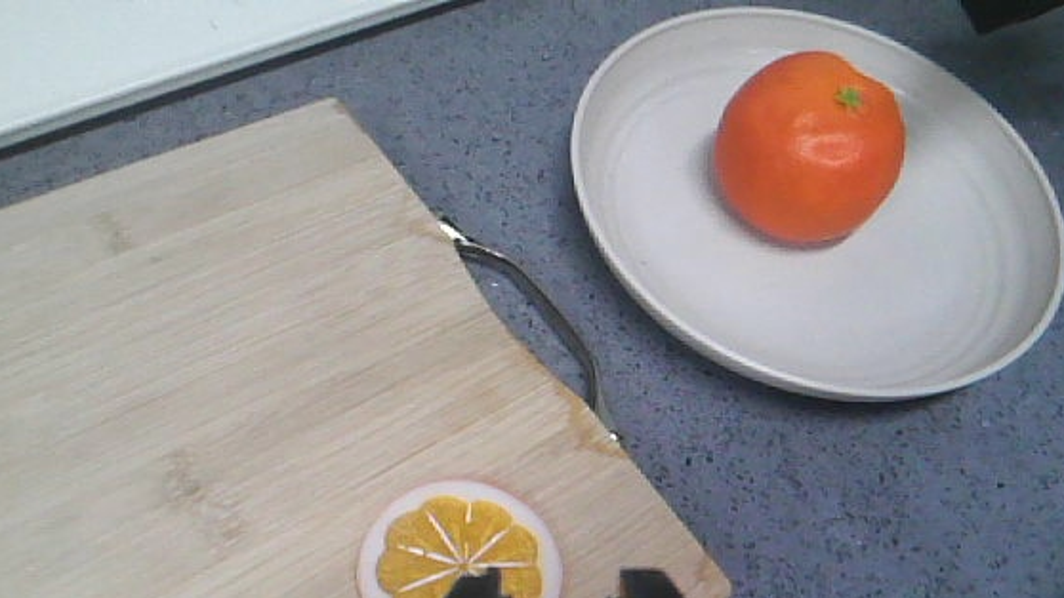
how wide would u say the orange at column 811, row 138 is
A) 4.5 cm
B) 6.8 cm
B
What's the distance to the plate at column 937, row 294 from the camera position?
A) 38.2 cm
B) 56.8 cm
A
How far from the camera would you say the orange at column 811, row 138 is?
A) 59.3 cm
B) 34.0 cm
B
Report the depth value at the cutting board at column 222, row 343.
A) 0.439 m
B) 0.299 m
B
